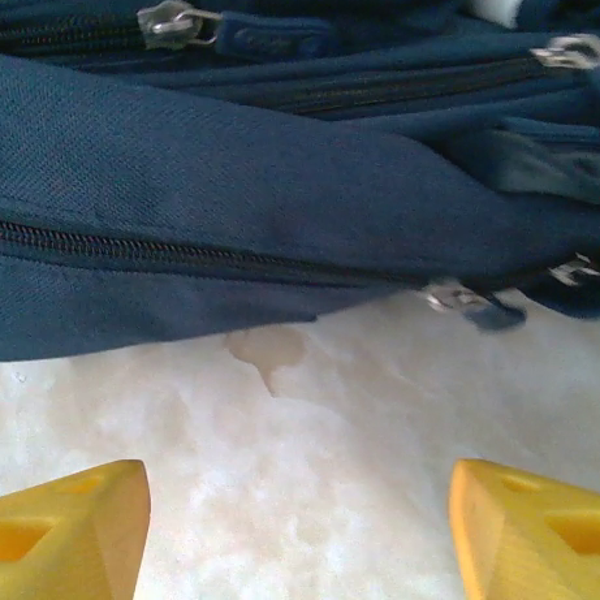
To be placed on the bag at <142, 158>, does the silver zip slider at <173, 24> have to go down or up in the frame?
Down
Determine whether the gripper lies to the right or left of the bag at <142, 158> in image coordinates.
Right
Would the fingers be to the right of the silver zip slider in this picture? (Y/N)
Y
If the gripper moves 0.06 m straight forward, do its fingertips overshoot the position level with the bag at <142, 158>? (Y/N)
Y
